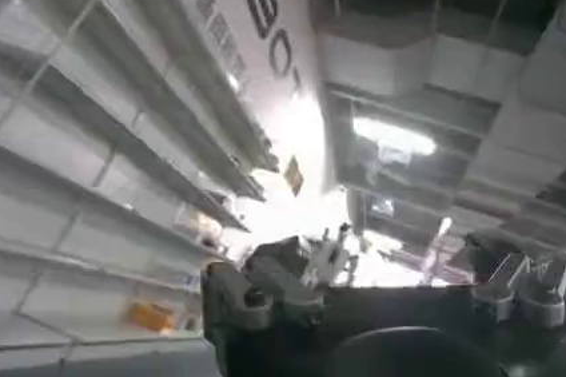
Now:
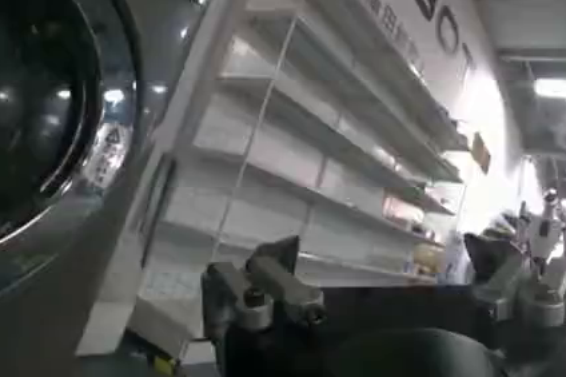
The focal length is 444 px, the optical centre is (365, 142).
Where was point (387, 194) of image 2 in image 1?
[181, 202]
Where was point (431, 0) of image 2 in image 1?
[269, 21]
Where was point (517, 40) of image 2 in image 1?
[345, 79]
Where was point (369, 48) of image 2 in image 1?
[186, 50]
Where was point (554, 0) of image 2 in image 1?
[379, 52]
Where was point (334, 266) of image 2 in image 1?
[98, 274]
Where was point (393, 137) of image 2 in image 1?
[198, 145]
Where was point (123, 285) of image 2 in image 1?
out of view
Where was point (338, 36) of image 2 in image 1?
[154, 29]
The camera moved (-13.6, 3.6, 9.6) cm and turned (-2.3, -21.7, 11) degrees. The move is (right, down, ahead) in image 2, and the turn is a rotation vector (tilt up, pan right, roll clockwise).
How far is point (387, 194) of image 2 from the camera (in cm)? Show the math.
Match in image 1: (181, 202)
Lens distortion: small
Without the rotation = (181, 202) rotated by (2.3, 21.7, -11) degrees = (370, 196)
Parallax in x = 370 − 387 = -17 px
Pixels from centre = 370 − 365 = 5 px
Depth = (focal length × move right − pixels from centre × move ahead) / parallax = (444 × (-13.6) − 5 × 9.6) / (-17) = (-6038.4 − 48) / (-17) = -6086.4 / (-17) = 358.0 cm
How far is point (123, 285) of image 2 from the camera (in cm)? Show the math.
Match in image 1: out of view, so can't triangulate
Estimated depth ≈ 140.8 cm
